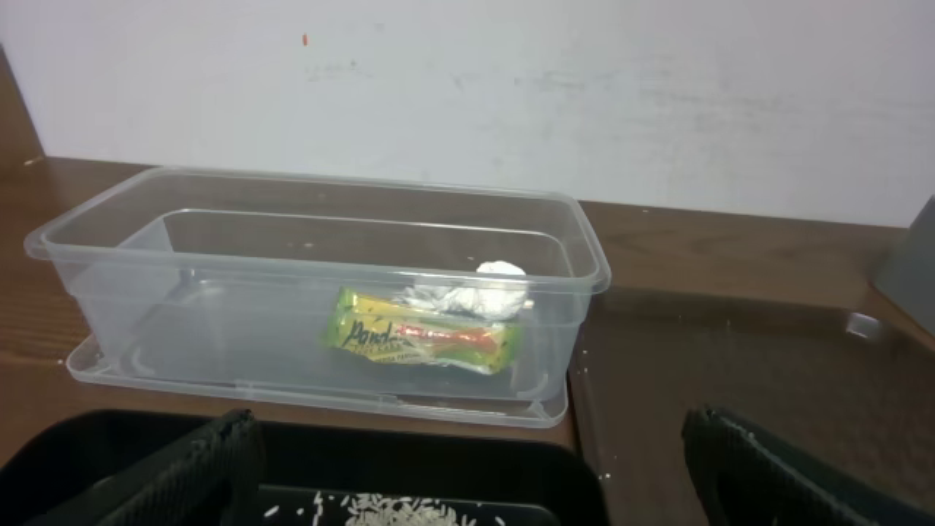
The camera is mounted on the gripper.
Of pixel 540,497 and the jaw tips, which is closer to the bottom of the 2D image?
Pixel 540,497.
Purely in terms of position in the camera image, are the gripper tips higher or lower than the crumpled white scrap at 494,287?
Lower.
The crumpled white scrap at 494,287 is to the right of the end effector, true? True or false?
True.
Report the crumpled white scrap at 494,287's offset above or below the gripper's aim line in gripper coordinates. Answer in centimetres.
down 5.0
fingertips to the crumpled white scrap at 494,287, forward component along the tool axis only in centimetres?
15.1
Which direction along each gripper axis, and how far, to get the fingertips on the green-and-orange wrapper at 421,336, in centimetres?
left 2.9, down 9.0 and forward 16.1
